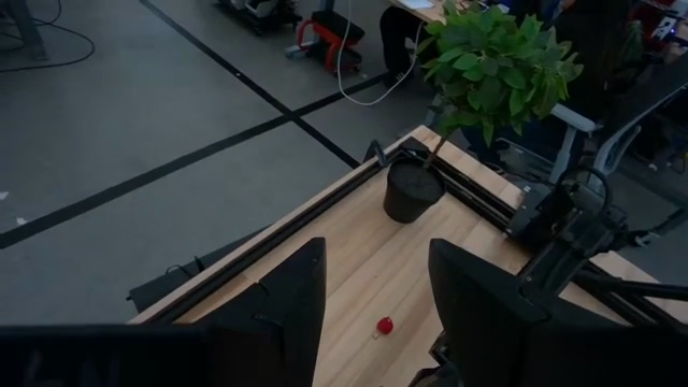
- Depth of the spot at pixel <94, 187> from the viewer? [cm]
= 161.9
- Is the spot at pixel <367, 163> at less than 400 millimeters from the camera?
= No
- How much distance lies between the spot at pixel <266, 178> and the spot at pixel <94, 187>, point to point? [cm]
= 80.6
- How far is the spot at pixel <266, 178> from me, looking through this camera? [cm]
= 193.3
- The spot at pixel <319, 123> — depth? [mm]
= 2436
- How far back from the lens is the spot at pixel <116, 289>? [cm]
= 133.9
